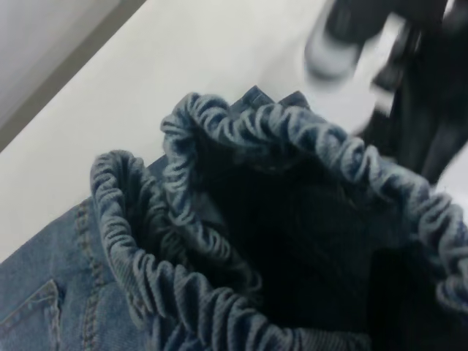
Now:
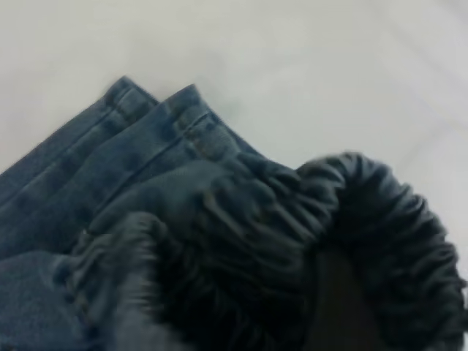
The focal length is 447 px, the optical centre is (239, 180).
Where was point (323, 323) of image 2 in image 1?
on the gripper
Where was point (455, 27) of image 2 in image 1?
out of view
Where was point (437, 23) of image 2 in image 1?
out of view
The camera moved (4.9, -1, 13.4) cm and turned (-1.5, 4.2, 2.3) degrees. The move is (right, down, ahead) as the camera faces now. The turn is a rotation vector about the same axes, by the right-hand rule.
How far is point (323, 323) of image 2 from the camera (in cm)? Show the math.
Match in image 1: it moves with the camera, so can't triangulate
Depth by eye ≈ 9.0 cm
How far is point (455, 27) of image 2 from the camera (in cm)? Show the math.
Match in image 1: out of view, so can't triangulate
Depth by eye ≈ 34.5 cm
